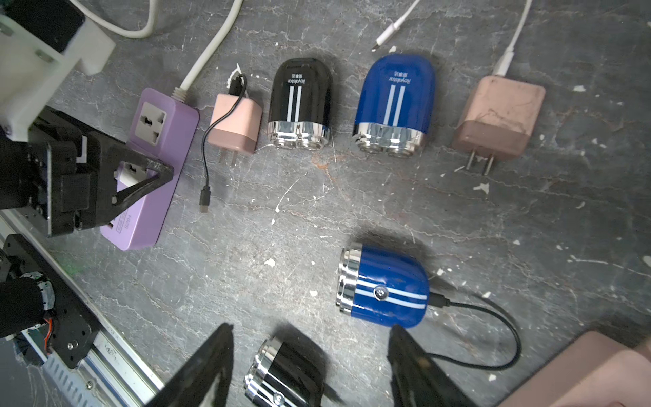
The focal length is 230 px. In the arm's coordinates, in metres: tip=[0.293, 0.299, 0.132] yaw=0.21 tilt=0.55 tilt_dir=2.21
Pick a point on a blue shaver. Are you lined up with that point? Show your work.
Blue shaver: at (383, 290)
Going straight down, the gripper lands at: (342, 275)
Offset right in the image ≈ 0.031 m
Offset up in the image ≈ -0.009 m
Image right, in the arm's axes = (cos(yaw), sin(yaw)) = (cos(0.21), sin(0.21)) = (0.978, 0.208)
Image up, in the arm's axes = (-sin(yaw), cos(yaw)) = (-0.208, 0.978)
Move = offset right * image right + offset up * image up = 0.031 * (0.978, 0.208) + (-0.009) * (-0.208, 0.978) = (0.032, -0.002) m
New position = tip + move = (0.293, 0.299) + (0.032, -0.002) = (0.325, 0.297) m
Distance to move = sqrt(0.032^2 + (-0.002)^2) = 0.032 m
Lined up (within 0.02 m)? 0.032 >= 0.02, so no
